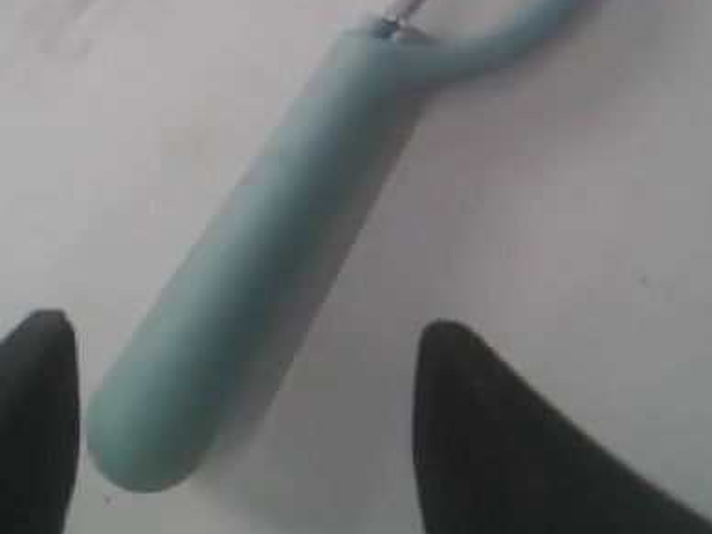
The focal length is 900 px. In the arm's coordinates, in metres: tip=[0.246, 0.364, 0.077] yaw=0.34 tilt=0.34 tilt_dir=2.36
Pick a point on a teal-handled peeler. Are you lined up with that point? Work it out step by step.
Teal-handled peeler: pixel (285, 241)
Spot straight below the gripper: (290, 312)
Gap right in the picture ~ -0.001 m
Gap up in the picture ~ 0.014 m
Picture right, in the arm's axes = (cos(yaw), sin(yaw)) = (cos(0.34), sin(0.34)) = (0.943, 0.333)
Picture up, in the arm's axes = (-sin(yaw), cos(yaw)) = (-0.333, 0.943)
Move = gap right * picture right + gap up * picture up = -0.001 * (0.943, 0.333) + 0.014 * (-0.333, 0.943) = (-0.006, 0.013) m
Target = tip + move = (0.246, 0.364) + (-0.006, 0.013) = (0.240, 0.377) m
Distance to move = sqrt((-0.006)**2 + 0.013**2) = 0.014 m
Lined up (within 0.02 m)? 0.014 < 0.02, so yes
